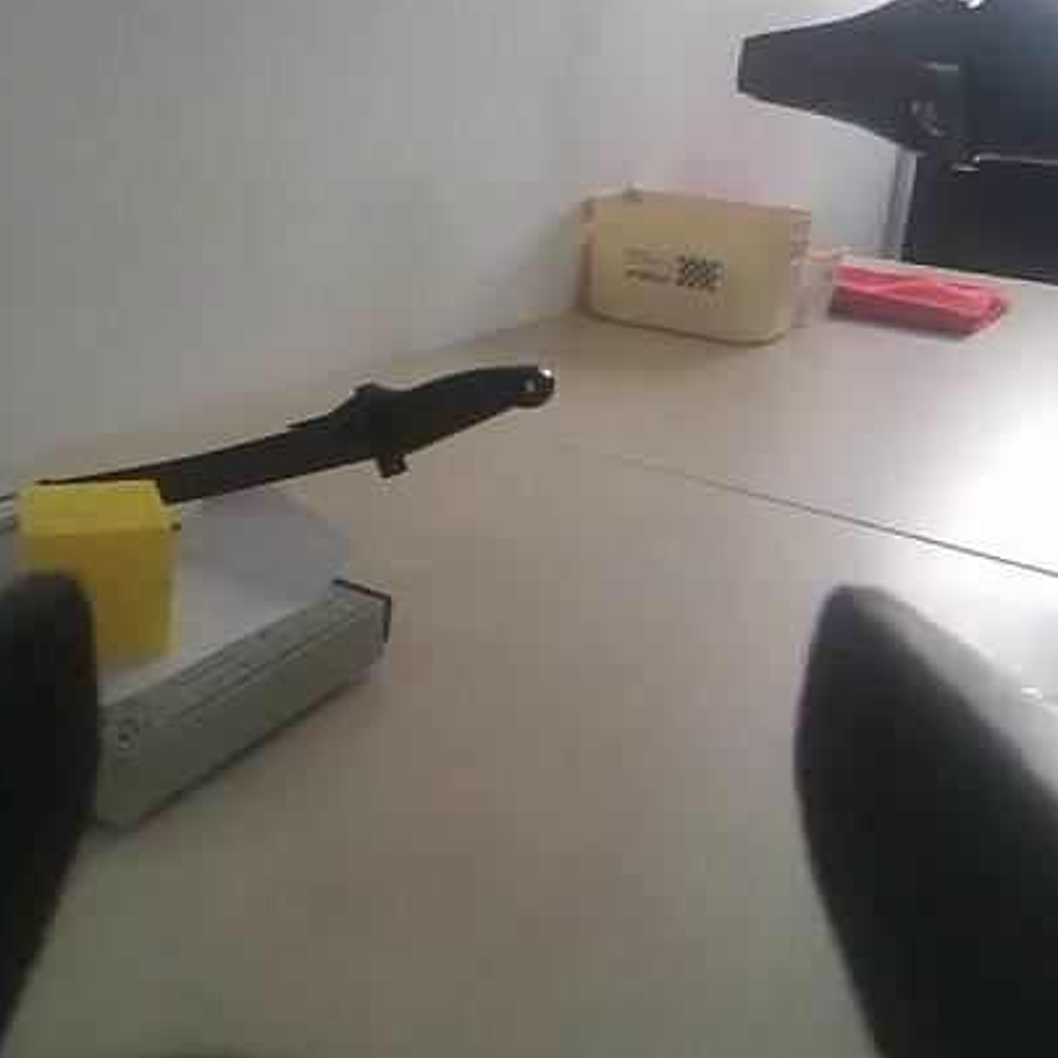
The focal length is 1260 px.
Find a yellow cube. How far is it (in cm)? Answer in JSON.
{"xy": [103, 536], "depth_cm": 53.1}
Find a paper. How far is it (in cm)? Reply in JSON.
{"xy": [255, 557], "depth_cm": 64.3}
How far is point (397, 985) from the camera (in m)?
0.427
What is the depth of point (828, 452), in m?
1.044
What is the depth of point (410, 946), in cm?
44.6
